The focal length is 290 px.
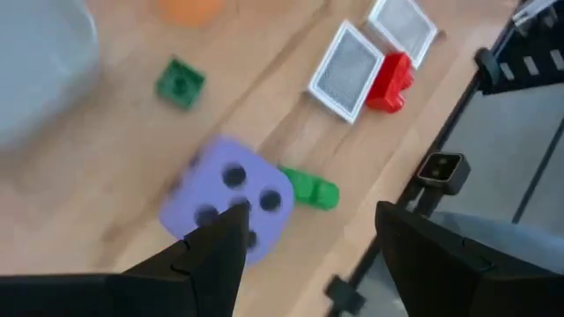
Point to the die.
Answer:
[231, 198]

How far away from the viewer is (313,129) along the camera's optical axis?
307 millimetres

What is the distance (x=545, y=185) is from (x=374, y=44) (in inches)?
101.85

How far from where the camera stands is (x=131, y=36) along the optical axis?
23.3cm

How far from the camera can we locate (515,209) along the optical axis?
6.427ft

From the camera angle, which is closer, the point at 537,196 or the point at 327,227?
the point at 327,227

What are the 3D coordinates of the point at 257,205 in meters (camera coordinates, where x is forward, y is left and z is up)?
(0.200, 0.019, -0.031)

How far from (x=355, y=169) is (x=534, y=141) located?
2420mm

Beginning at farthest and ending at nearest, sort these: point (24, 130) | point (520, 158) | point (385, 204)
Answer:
point (520, 158) > point (24, 130) > point (385, 204)

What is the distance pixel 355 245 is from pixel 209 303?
0.293 metres

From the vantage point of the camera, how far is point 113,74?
8.99 inches

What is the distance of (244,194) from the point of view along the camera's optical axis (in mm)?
196

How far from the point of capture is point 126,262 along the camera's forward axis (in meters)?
0.235

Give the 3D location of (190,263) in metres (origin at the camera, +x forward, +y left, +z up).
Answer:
(0.062, 0.020, -0.022)

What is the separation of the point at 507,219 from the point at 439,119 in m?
2.063

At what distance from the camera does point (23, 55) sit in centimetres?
20.3

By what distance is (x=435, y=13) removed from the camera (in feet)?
1.250

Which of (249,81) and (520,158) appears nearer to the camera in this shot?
(249,81)
